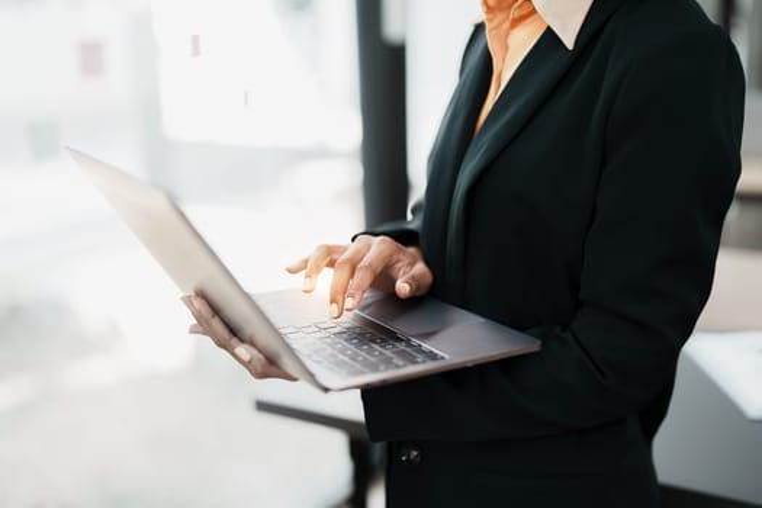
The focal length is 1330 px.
What's the camera's distance to the laptop keyboard at 356,349?
The camera is 95.3 cm from the laptop keyboard at 356,349.
